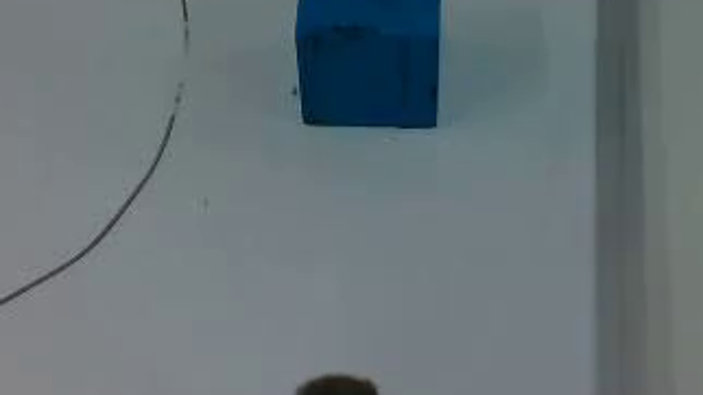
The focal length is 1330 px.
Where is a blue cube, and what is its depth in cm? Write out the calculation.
Position in the image: (374, 33)
Endpoints: (295, 28), (439, 32)
Span in the image = sqrt((439 - 295)^2 + (32 - 28)^2) = 144 px
Physical span: about 4.8 cm
Depth = focal length * physical span / span in the image = 1330 * 4.8 / 144 = 44.3 cm
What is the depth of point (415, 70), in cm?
45.1
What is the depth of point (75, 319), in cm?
42.4
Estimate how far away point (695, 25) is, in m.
0.512
